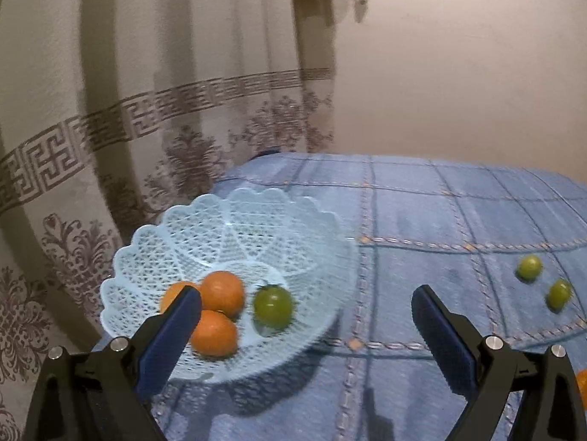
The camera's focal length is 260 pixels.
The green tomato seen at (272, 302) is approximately 1.2 inches in width.
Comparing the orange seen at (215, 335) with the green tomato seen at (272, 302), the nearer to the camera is the orange.
